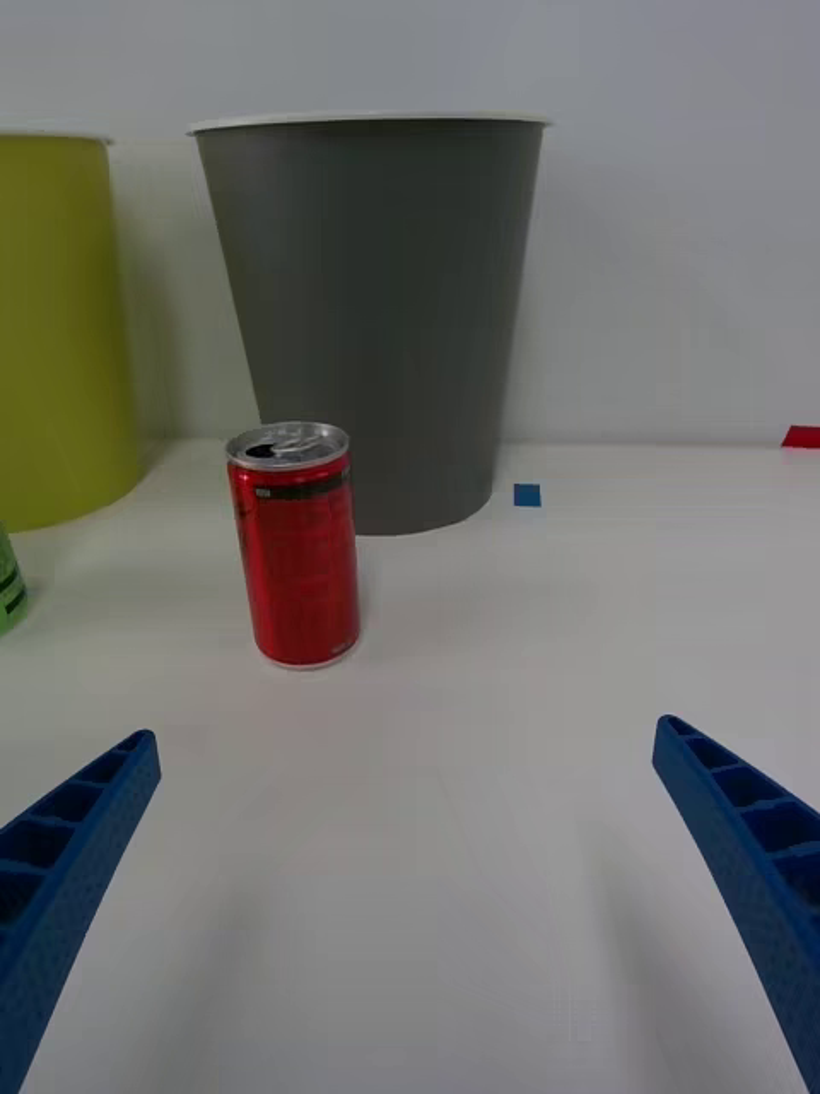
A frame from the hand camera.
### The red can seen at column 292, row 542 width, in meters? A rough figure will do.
Looks like 0.05 meters.

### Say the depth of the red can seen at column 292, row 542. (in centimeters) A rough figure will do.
28 centimeters from the camera.

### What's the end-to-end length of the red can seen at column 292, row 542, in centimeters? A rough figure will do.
About 11 centimeters, I think.

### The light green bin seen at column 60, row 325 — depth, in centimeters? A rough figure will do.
The camera is 40 centimeters from the light green bin seen at column 60, row 325.

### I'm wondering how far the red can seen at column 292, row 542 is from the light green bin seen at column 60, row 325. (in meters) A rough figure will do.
Estimated: 0.24 meters.

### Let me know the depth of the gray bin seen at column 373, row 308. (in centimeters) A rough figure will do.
36 centimeters or so.

